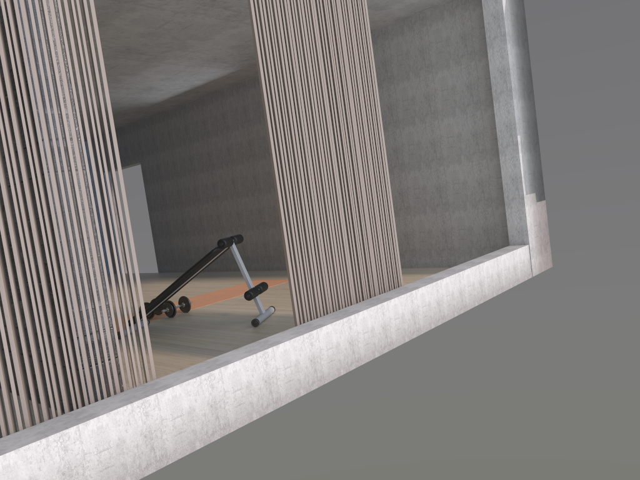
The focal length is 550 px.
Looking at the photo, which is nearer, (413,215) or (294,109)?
(294,109)

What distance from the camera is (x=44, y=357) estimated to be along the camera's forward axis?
2187 mm

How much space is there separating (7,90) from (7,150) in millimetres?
229

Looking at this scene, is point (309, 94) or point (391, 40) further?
point (391, 40)

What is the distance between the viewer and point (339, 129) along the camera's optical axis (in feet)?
11.8

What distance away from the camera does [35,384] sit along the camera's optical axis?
10.7ft

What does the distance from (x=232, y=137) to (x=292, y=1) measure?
5.12 m

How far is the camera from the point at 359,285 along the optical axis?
366 centimetres

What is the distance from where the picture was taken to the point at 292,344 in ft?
9.51

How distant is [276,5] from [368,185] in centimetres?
128

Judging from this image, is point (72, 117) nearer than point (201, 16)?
Yes

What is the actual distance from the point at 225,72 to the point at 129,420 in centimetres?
586

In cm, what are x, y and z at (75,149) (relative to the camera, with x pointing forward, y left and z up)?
(233, 103, 38)

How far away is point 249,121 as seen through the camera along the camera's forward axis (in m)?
8.01

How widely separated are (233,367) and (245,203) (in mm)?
5875

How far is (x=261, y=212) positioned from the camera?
8.13 metres

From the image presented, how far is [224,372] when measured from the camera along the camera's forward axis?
2574mm

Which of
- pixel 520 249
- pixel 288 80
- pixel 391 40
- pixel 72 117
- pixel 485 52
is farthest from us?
pixel 391 40

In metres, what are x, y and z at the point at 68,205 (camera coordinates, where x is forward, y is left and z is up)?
(2.80, 1.27, 0.18)

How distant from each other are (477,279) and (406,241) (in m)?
2.10

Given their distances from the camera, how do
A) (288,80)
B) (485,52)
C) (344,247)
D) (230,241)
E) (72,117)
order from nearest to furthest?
(72,117) → (288,80) → (344,247) → (230,241) → (485,52)

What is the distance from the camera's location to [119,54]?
5.87 metres

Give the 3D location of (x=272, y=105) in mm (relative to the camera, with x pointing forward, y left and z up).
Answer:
(3193, 272, 776)
